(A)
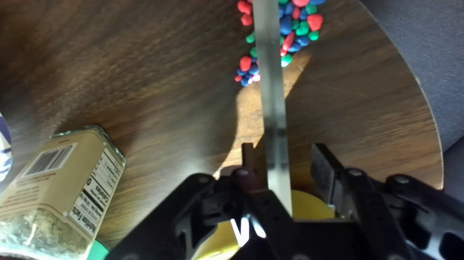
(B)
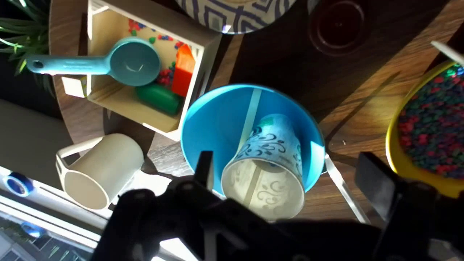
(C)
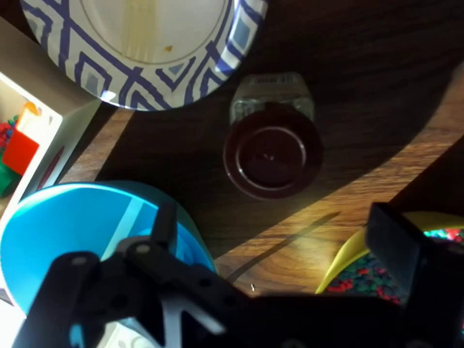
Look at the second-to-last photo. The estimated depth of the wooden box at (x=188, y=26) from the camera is 296 mm.
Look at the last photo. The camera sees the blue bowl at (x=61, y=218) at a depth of 296 mm.
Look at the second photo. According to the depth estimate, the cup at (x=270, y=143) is 282 mm from the camera.
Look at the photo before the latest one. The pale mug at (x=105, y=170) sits 387 mm from the camera.
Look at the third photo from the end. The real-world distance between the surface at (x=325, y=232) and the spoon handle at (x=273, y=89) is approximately 73 mm.
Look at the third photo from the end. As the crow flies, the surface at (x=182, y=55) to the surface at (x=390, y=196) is 132 mm.
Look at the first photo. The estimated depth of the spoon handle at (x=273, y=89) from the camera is 137 mm.
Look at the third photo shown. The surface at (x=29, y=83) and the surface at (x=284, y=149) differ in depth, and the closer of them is the surface at (x=284, y=149).
